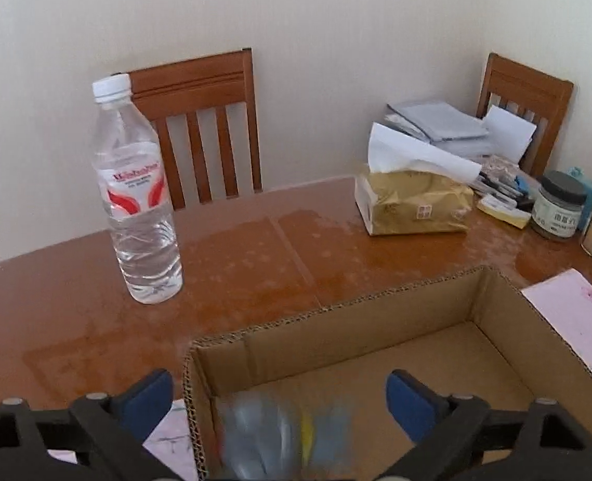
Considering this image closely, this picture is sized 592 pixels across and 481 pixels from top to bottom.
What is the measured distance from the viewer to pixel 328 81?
45.03 inches

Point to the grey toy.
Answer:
[278,432]

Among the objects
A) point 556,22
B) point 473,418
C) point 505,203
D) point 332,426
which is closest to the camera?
point 473,418

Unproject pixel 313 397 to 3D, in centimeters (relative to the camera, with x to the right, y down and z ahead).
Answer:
(1.3, 11.3, 26.4)

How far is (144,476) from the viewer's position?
5.7 centimetres

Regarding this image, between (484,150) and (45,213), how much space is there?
1335 millimetres

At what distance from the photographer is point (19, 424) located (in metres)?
0.065

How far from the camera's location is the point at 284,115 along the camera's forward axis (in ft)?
3.779

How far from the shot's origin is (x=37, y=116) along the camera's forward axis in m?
0.861

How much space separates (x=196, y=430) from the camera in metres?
0.183

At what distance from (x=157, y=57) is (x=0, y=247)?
0.771 meters

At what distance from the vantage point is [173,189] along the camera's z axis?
1063 mm

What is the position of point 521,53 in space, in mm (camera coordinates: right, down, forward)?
(794, -682, 1087)

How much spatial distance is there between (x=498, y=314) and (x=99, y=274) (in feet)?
1.355

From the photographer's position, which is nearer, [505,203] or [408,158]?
[408,158]

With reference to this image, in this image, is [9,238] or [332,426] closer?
[332,426]

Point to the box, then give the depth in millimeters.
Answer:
(482, 297), 300 millimeters

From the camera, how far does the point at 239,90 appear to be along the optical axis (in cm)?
100.4

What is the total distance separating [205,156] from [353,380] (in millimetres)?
923
